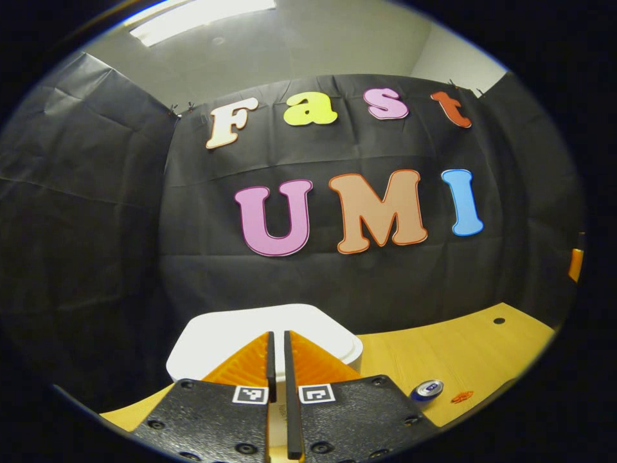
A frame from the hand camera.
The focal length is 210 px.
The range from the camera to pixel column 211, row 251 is 0.72 m.
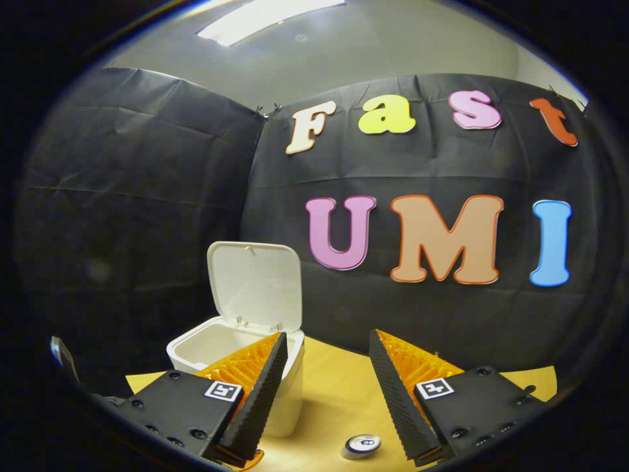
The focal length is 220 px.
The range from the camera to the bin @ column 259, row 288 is 0.34 m.
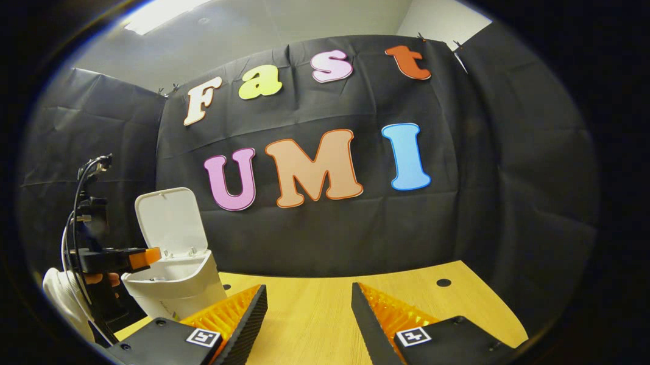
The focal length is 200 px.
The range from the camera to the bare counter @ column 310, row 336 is 0.33 m.
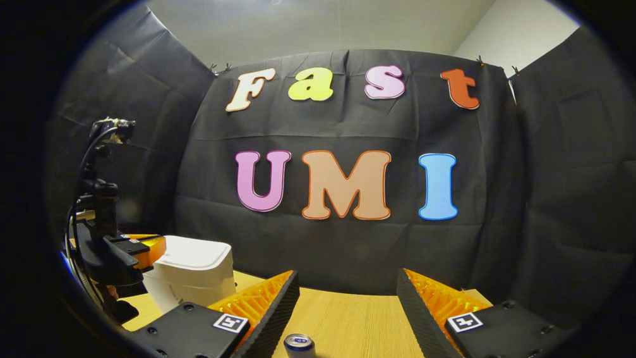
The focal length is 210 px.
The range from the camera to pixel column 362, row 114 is 0.82 m.
